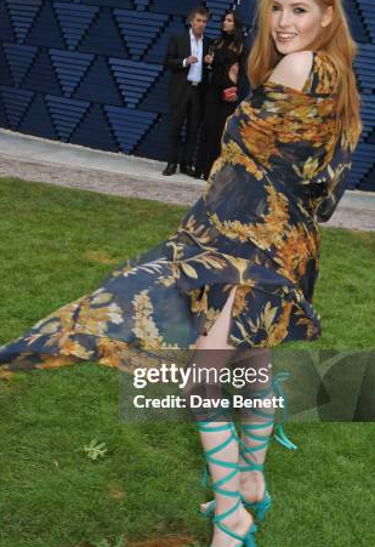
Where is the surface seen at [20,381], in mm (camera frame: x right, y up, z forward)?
(-902, -582, 4075)

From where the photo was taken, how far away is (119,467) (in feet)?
11.0

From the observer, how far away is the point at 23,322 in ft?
16.0

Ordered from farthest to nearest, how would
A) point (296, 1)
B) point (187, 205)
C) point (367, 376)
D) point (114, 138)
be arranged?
point (114, 138)
point (187, 205)
point (367, 376)
point (296, 1)

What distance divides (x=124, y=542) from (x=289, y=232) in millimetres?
1369

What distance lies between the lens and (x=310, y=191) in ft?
7.83

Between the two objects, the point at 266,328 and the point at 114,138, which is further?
the point at 114,138

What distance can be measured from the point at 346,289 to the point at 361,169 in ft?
17.8

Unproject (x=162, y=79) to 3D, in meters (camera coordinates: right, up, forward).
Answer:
(-0.38, 2.93, 11.38)

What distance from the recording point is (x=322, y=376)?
480cm

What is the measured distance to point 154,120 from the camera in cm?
1160

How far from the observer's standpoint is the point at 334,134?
2.29 meters

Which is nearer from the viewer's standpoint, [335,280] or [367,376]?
[367,376]

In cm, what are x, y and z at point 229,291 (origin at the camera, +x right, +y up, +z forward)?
(13, -6, 231)

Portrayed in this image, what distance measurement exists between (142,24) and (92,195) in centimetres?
393

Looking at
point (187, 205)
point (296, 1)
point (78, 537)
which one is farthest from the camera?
point (187, 205)

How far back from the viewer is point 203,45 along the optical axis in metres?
9.85

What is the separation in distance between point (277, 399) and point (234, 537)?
66 centimetres

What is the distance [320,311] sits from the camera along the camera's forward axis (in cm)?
578

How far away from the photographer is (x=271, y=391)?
9.14 ft

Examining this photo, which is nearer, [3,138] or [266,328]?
[266,328]

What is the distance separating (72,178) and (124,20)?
3.29 metres

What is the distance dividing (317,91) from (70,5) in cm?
1056
